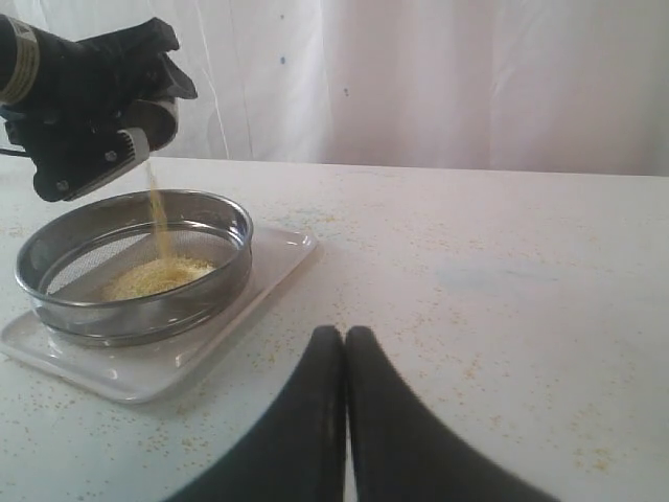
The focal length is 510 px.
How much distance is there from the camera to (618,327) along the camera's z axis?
0.410 m

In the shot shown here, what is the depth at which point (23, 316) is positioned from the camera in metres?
0.467

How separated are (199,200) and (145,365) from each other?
8.19 inches

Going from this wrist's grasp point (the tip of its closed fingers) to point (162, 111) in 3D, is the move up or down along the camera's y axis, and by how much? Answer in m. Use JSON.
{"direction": "up", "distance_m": 0.124}

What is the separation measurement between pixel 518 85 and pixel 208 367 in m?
0.553

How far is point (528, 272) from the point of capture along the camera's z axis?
1.602ft

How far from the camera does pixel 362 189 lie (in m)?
0.688

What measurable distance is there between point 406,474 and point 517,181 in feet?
2.194

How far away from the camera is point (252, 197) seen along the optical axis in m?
0.688

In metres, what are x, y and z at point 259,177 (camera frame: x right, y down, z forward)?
(-0.108, -0.077, 0.755)

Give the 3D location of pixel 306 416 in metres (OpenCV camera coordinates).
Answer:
(-0.004, 0.029, 0.080)

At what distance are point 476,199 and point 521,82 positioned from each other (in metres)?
0.189

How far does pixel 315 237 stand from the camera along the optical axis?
57.0cm

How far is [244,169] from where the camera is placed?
0.787 m

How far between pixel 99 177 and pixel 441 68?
0.515 metres

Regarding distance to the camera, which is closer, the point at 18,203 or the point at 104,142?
the point at 104,142

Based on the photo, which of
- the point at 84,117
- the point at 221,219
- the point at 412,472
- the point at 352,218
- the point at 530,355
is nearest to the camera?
the point at 412,472

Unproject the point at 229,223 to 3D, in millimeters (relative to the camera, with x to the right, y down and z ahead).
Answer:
(-110, -7, 545)

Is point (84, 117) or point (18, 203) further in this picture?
point (18, 203)

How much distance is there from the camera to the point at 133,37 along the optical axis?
1.210 ft

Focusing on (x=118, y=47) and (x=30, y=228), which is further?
(x=30, y=228)

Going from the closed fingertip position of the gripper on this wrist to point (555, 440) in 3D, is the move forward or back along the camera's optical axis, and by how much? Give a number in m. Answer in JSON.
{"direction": "forward", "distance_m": 0.199}

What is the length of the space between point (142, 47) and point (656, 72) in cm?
61.0

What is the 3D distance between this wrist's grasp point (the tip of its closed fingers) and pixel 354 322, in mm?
319

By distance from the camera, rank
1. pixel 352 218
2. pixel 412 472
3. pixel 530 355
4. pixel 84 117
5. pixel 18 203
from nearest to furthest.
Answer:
pixel 412 472 → pixel 84 117 → pixel 530 355 → pixel 352 218 → pixel 18 203

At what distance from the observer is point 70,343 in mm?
433

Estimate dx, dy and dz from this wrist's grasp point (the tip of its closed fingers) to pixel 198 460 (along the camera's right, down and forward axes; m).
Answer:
(-0.086, 0.110, 0.204)
